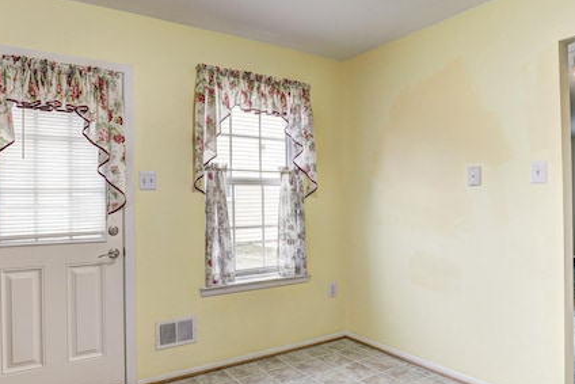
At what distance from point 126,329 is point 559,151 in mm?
2782

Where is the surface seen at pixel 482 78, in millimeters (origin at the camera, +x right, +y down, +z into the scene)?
(1235, -729, 2845)

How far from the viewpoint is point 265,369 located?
304 cm

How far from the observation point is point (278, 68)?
3419 millimetres

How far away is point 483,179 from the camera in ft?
9.30

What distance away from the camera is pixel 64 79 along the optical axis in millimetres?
2408

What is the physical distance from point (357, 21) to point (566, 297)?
2138 millimetres

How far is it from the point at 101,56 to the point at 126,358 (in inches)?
77.3

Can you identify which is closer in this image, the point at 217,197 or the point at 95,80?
the point at 95,80

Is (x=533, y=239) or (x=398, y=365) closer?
(x=533, y=239)

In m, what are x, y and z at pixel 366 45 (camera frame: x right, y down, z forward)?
(0.62, -1.18, 3.48)

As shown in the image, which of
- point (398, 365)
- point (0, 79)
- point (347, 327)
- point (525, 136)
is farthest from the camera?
point (347, 327)

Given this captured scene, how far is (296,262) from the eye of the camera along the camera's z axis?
11.2 feet

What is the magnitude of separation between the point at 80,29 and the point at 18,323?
1820 mm

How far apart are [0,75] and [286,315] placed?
2593 mm

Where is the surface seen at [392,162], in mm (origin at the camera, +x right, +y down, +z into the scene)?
(818, -233, 3426)

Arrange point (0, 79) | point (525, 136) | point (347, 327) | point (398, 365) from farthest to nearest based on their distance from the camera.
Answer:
point (347, 327)
point (398, 365)
point (525, 136)
point (0, 79)

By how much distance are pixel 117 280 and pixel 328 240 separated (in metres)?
1.83

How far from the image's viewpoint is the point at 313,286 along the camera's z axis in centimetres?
359

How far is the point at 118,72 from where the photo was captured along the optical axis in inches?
104

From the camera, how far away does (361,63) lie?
3675 mm

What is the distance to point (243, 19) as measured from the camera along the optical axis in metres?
2.89

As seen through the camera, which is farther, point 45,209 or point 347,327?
point 347,327
